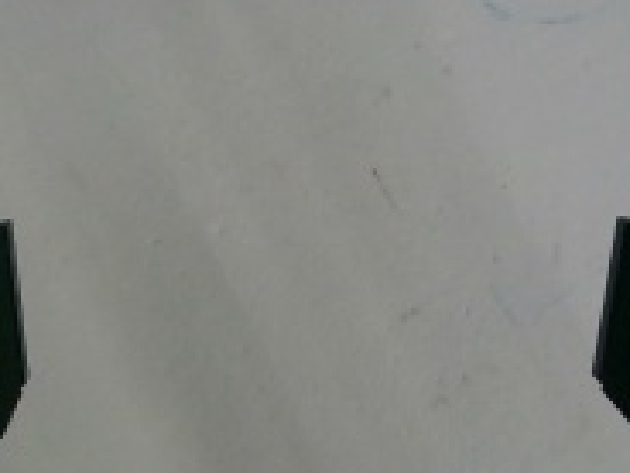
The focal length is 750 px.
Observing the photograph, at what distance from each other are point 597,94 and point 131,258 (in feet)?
0.536

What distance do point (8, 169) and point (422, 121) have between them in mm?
130

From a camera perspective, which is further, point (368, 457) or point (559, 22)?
point (559, 22)

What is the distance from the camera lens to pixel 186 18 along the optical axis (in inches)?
9.11

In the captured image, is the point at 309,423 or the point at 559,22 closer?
the point at 309,423

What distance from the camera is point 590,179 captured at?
254 mm

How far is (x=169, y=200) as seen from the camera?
223mm

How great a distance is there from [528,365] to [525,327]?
0.038 feet

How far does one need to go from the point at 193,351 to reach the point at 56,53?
100mm

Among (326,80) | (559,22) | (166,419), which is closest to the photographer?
(166,419)

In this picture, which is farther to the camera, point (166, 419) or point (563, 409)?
point (563, 409)

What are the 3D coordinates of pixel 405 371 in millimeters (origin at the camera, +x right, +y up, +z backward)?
(27, -41, -232)

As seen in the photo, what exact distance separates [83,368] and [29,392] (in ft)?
0.055

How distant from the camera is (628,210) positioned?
25.6 centimetres

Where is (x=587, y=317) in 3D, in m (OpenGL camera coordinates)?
(0.085, -0.025, -0.248)

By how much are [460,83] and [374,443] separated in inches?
4.63

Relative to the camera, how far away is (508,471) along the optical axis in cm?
23.5

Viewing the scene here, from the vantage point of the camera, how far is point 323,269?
0.757 ft

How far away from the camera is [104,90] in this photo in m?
0.223

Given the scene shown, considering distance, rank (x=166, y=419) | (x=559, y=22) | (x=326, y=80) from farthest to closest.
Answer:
(x=559, y=22) > (x=326, y=80) > (x=166, y=419)

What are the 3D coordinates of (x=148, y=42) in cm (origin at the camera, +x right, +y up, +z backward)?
(-5.2, 6.1, -22.8)

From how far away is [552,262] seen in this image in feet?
0.812

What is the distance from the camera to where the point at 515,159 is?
25.0cm
